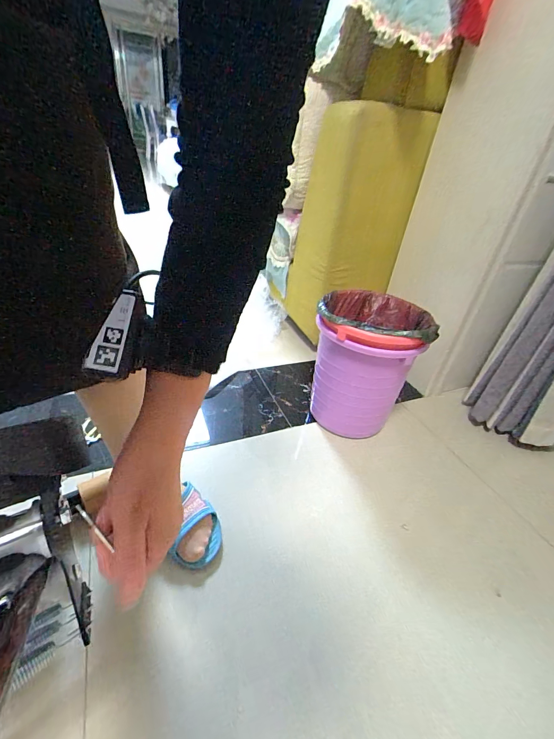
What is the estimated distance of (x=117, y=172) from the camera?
1.171 feet

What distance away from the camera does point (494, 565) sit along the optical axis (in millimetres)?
682

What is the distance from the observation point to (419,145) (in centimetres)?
82.5

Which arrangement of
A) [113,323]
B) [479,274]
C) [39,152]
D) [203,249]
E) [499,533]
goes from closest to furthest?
[113,323], [203,249], [39,152], [499,533], [479,274]

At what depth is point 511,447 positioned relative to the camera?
2.620 feet

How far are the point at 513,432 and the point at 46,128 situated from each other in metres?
1.06

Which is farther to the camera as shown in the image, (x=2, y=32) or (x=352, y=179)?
(x=352, y=179)

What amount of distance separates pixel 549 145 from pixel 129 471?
2.969ft

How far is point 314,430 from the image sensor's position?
0.85m

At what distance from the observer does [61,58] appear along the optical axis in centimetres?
29.5

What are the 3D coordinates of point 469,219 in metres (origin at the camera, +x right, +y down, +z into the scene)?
(0.457, -0.356, 0.789)

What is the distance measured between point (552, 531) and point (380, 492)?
45.7 cm

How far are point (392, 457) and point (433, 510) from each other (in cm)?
19.5

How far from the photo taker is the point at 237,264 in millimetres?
276

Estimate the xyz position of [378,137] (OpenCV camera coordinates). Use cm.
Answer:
(24.0, -54.7, 78.2)

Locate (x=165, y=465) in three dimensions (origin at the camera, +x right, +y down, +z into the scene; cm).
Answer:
(-8.6, 7.4, 25.6)

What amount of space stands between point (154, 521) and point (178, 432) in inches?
2.58

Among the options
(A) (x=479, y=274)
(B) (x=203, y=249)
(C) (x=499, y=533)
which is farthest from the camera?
(A) (x=479, y=274)

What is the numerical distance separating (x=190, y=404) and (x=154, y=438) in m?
0.04

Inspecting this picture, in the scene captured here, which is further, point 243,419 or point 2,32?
point 243,419

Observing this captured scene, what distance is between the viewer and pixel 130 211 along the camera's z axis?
0.38 meters

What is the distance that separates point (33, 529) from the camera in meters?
0.24

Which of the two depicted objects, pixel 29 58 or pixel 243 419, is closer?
pixel 29 58
